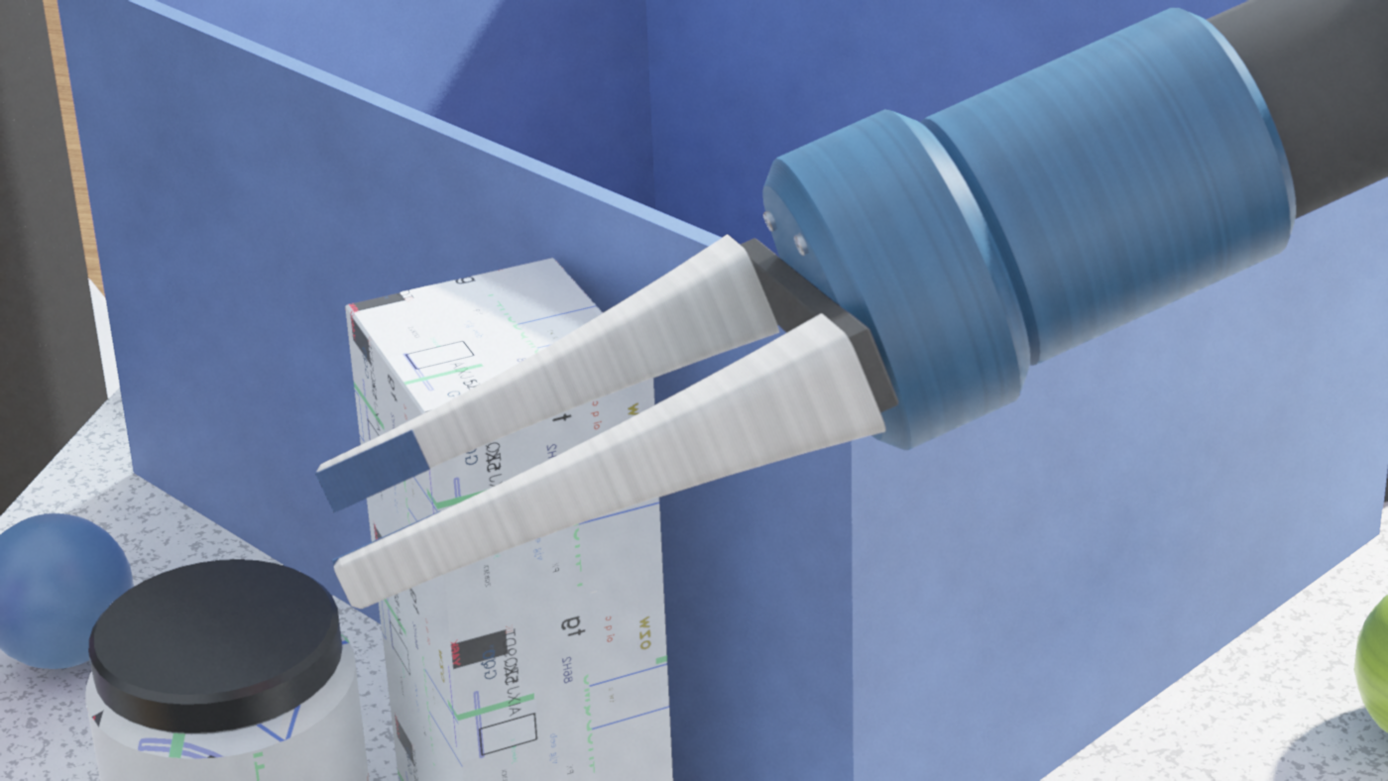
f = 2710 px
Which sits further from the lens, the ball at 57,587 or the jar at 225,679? The ball
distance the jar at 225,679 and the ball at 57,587 16.2 cm
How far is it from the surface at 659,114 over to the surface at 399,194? 37.0 cm
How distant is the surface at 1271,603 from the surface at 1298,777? 9.7 cm
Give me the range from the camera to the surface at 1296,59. 62.0 cm
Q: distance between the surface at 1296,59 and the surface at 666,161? 65.6 cm
